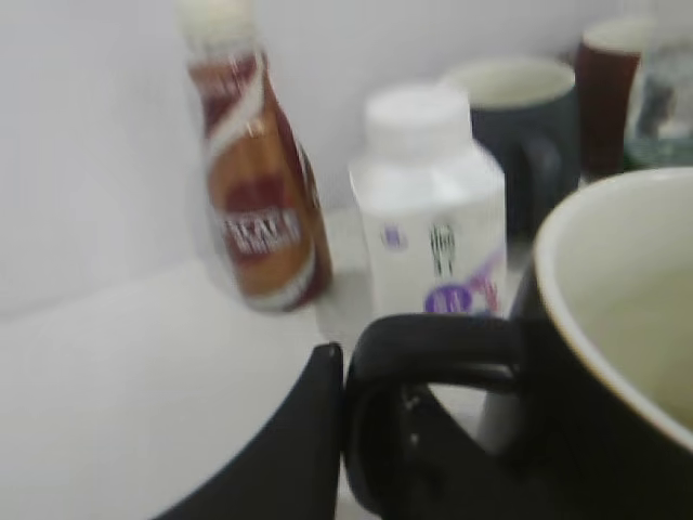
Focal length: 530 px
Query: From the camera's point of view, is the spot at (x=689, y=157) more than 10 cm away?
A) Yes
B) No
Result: A
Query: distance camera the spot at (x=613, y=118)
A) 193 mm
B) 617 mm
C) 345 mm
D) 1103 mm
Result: C
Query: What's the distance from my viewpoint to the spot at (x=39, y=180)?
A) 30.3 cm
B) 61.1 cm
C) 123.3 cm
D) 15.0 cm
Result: A
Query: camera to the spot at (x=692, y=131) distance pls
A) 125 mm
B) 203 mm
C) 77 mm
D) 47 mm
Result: B
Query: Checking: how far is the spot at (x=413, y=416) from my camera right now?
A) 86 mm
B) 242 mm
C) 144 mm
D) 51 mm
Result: A
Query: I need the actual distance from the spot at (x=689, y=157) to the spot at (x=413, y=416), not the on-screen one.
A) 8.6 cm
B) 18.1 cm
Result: B
